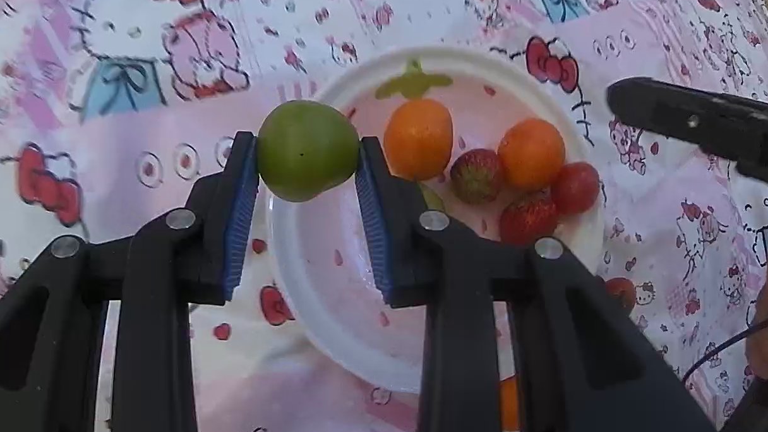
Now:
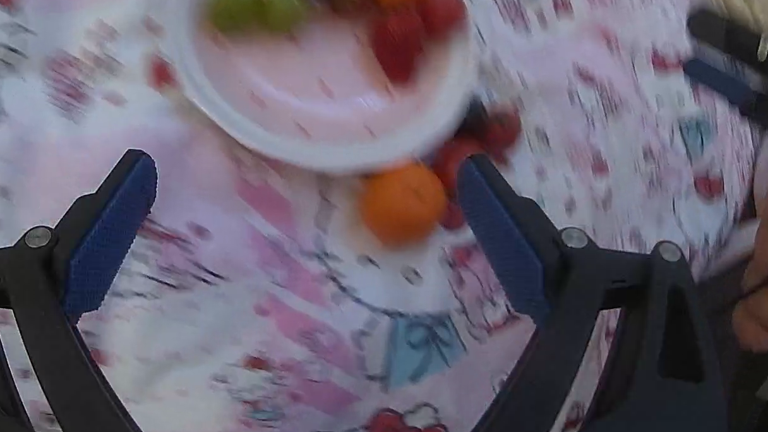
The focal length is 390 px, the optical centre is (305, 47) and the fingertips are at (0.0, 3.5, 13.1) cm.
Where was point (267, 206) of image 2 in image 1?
[396, 417]
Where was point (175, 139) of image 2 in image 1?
[296, 380]
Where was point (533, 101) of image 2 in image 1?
[644, 255]
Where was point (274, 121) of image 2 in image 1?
[408, 345]
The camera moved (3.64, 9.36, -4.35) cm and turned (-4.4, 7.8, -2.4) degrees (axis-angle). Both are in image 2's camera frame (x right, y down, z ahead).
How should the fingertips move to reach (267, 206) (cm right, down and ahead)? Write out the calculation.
Match in image 1: (396, 417)
Lens distortion: too large to triangulate
Depth by eye ≈ 18.6 cm
Right of the camera ≈ -1.9 cm
Down from the camera ≈ 8.1 cm
From the fingertips = (right, down, depth) - fingertips = (-1.9, 8.1, 18.6) - (0.0, 3.5, 13.1) = (-1.9, 4.6, 5.5) cm
Between the fingers? no
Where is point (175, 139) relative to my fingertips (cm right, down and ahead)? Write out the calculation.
Match in image 1: (296, 380)
Lens distortion: too large to triangulate
Depth by eye ≈ 18.3 cm
Right of the camera ≈ -6.5 cm
Down from the camera ≈ 4.6 cm
From the fingertips = (right, down, depth) - fingertips = (-6.5, 4.6, 18.3) - (0.0, 3.5, 13.1) = (-6.5, 1.1, 5.2) cm
Between the fingers? no
